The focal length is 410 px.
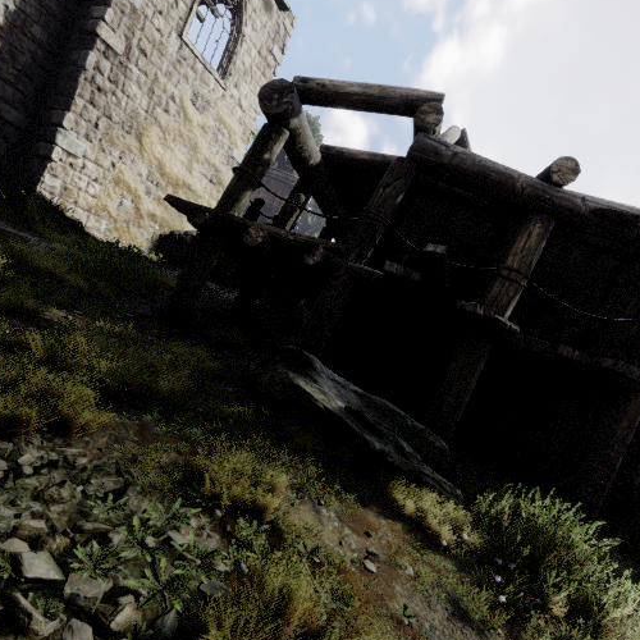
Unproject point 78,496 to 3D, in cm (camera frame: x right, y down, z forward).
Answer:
(-141, 105, 248)

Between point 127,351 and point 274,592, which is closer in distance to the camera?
point 274,592

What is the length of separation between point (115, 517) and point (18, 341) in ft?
7.34

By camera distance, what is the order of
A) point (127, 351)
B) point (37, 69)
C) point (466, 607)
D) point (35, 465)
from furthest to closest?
point (37, 69)
point (127, 351)
point (466, 607)
point (35, 465)

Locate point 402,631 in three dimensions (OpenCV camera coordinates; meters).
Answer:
(0.54, 2.01, 2.46)

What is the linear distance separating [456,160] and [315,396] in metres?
4.21

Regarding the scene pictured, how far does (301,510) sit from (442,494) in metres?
2.13

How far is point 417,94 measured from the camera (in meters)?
6.77

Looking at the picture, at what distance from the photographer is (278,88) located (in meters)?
6.75

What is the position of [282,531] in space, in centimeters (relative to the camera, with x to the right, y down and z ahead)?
(-27, 157, 293)

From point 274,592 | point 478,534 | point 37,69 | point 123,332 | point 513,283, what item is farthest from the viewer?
point 37,69

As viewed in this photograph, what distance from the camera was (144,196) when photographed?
43.9 ft

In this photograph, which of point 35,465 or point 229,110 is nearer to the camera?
point 35,465

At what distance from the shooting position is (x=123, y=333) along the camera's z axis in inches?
208

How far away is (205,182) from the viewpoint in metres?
15.3

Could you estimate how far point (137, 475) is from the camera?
9.44 feet

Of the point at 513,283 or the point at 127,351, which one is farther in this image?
the point at 513,283

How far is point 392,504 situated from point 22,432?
3194 millimetres

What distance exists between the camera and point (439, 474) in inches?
205

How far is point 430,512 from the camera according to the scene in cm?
383

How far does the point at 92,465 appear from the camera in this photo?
9.15 feet

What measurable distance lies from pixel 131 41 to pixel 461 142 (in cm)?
978

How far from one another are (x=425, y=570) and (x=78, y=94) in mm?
12947
